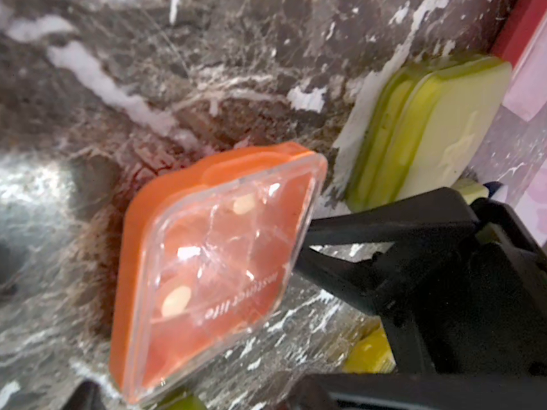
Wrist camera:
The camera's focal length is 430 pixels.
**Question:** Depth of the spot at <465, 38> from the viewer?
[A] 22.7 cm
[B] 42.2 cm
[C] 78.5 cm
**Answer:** [A] 22.7 cm

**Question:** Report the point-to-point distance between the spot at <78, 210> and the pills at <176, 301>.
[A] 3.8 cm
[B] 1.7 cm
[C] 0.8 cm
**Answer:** [A] 3.8 cm

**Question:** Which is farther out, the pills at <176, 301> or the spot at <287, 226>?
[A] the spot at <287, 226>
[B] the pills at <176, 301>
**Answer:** [A] the spot at <287, 226>

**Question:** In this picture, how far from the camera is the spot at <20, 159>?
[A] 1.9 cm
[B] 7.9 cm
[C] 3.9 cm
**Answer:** [B] 7.9 cm

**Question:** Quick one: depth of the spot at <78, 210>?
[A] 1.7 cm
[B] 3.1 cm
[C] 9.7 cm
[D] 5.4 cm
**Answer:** [C] 9.7 cm

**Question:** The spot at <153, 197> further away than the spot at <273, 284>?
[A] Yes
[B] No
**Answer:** [B] No

